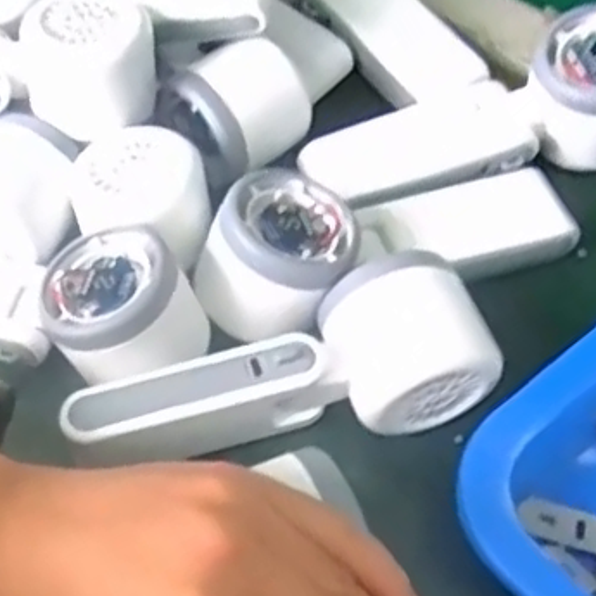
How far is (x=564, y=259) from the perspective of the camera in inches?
18.43

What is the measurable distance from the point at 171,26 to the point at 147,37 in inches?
1.14

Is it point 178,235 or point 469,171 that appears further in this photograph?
point 469,171

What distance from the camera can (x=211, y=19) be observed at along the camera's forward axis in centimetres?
44.4

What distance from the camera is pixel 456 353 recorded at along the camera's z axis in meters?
0.367

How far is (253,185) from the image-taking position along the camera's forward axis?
40.2 centimetres

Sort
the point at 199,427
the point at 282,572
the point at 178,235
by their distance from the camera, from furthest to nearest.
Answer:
the point at 178,235 → the point at 199,427 → the point at 282,572

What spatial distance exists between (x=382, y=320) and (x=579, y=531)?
0.349 feet

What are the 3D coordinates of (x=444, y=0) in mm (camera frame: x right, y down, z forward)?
(85, -178, 606)

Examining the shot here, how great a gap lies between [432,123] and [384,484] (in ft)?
0.592

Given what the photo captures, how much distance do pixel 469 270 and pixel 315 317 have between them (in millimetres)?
82

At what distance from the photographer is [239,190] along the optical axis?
0.398 m

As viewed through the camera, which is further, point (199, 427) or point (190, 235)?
point (190, 235)

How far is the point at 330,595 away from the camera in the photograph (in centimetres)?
29.0

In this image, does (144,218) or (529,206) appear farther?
(529,206)

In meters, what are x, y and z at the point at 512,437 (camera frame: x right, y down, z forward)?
(0.076, 0.051, 0.368)

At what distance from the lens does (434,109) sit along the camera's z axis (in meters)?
0.482

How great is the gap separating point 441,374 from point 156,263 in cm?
11.4

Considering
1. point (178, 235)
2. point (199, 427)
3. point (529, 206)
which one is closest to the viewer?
point (199, 427)

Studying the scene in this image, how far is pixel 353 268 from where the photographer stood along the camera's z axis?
38.9 centimetres

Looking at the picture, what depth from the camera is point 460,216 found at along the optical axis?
17.64 inches

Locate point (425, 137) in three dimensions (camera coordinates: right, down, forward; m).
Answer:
(0.059, -0.076, 0.477)

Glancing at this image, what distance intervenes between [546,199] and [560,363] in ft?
0.327
